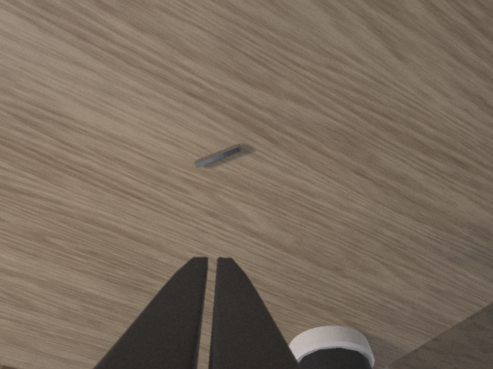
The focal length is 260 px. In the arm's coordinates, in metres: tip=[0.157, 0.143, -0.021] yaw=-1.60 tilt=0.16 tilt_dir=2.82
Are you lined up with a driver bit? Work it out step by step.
Driver bit: at (218, 155)
Where the gripper would land: (223, 189)
Offset right in the picture ≈ -0.003 m
Offset up in the picture ≈ 0.030 m
Picture right, in the arm's axes = (cos(yaw), sin(yaw)) = (cos(-1.60), sin(-1.60)) = (-0.029, -1.000)
Picture up, in the arm's axes = (-sin(yaw), cos(yaw)) = (1.000, -0.029)
Move = offset right · picture right + offset up · picture up = -0.003 · (-0.029, -1.000) + 0.030 · (1.000, -0.029) = (0.030, 0.002) m
Target = tip + move = (0.157, 0.143) + (0.030, 0.002) = (0.187, 0.145) m
Distance to move = √(0.030² + 0.002²) = 0.030 m
Lined up (within 0.02 m)? 0.030 ≥ 0.02, so no
